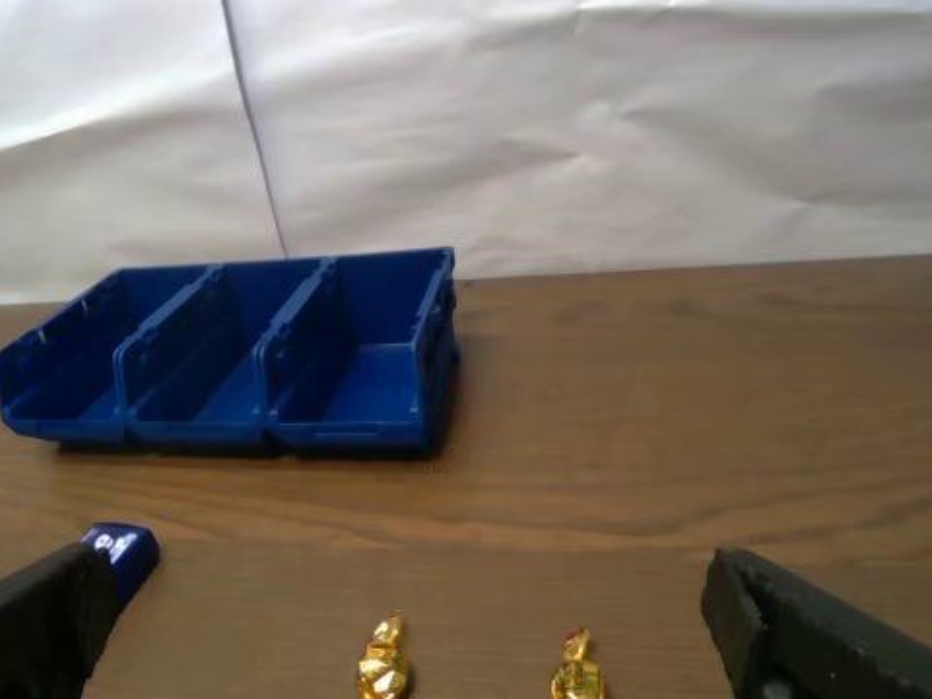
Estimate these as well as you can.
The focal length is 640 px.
With respect to the gripper tips, the lateral displacement of the gold candy located at (383, 666) is 1.6 cm left.
The gold candy located at (383, 666) lies ahead of the gripper tips, along the gripper axis, by 9.9 cm.
In the camera picture, the vertical way to aim at the gold candy located at (383, 666) is down.
